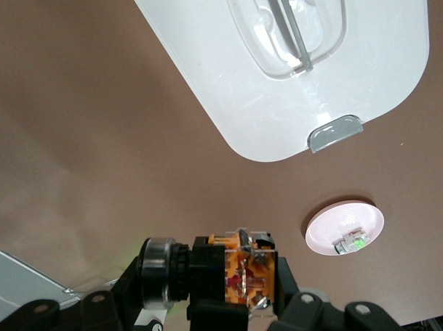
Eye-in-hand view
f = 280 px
i need the depth for the orange switch at x=239, y=273
1: 134 mm
2: 269 mm
3: 1080 mm
4: 539 mm
1
Estimate how far from the lens pixel x=315, y=265 is.
1: 762 mm
2: 1664 mm
1
Depth of pixel x=221, y=24 from the viewer?
1: 428 mm
2: 102 mm
3: 165 mm
4: 266 mm
4
Depth estimate for pixel x=97, y=279, please.
1: 1525 mm
2: 760 mm
2
Distance of the orange switch at x=239, y=273 relative to pixel x=309, y=76?
1: 101 mm
2: 233 mm
3: 153 mm
2
What's the straight distance from pixel x=221, y=24 over to pixel x=315, y=265?
1: 323 mm
2: 693 mm
2
